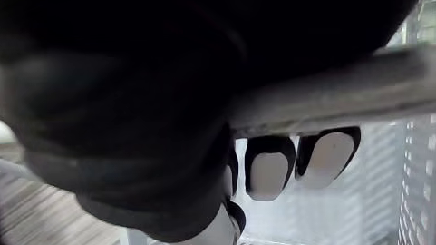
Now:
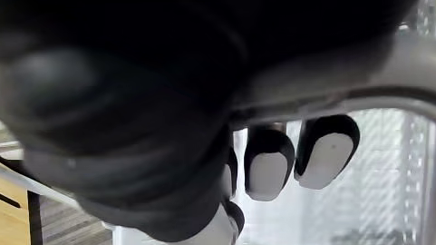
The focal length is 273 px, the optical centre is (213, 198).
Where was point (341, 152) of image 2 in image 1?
on the gripper
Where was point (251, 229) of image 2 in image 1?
hidden
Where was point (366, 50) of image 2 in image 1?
on the gripper
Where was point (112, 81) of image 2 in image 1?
on the gripper
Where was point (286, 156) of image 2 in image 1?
on the gripper
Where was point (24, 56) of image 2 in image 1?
on the gripper
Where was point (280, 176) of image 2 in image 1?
on the gripper
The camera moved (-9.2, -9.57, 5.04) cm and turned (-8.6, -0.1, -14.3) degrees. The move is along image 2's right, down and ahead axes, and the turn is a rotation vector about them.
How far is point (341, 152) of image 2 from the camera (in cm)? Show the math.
Same point in image 1: it moves with the camera, so can't triangulate
Estimated depth ≈ 9.8 cm
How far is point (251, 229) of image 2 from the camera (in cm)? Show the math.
Same point in image 1: hidden, so can't triangulate
Estimated depth ≈ 36.9 cm
